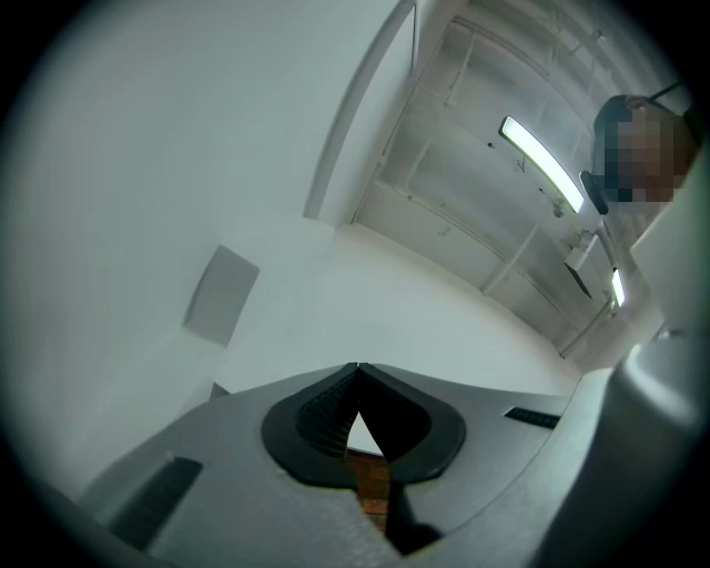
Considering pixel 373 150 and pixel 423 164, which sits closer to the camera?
pixel 373 150

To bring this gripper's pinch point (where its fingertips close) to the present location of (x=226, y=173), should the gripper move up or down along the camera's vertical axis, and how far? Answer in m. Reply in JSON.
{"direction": "up", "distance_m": 0.302}

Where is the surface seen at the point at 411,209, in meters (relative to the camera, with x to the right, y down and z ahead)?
(0.578, -0.711, 1.528)

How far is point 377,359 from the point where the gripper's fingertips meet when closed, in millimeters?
532

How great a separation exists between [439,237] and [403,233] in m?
0.382

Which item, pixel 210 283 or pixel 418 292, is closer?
pixel 210 283

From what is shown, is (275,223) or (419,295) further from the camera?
(419,295)

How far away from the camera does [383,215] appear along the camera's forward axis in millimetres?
1621

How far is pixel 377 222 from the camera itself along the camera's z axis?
1.664 meters

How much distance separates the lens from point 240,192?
36.6 cm

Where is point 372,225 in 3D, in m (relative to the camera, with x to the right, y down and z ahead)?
(0.207, -0.578, 1.690)

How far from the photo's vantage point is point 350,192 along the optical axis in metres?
1.128

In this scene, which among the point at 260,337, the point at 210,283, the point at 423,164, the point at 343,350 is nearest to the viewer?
the point at 210,283

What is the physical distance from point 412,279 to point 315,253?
76.1 cm

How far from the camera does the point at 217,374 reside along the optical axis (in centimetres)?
33.6

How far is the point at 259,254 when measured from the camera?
1.719ft

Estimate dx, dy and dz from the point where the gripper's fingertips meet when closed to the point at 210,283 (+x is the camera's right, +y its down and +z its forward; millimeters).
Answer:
(-375, -47, 248)

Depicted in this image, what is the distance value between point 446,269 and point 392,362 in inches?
58.67

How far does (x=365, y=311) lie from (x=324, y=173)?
658 mm

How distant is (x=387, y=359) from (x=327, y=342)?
0.782 ft

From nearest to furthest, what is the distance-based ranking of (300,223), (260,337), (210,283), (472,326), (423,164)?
(210,283) < (260,337) < (300,223) < (472,326) < (423,164)

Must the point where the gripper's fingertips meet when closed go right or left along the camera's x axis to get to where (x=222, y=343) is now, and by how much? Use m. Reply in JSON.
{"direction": "left", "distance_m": 0.345}

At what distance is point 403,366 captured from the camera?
0.594 m

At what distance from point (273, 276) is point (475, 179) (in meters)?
2.072

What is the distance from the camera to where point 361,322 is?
69.3 cm

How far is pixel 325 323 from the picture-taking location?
61.7 cm

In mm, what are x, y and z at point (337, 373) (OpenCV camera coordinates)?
(-9, 55, 92)
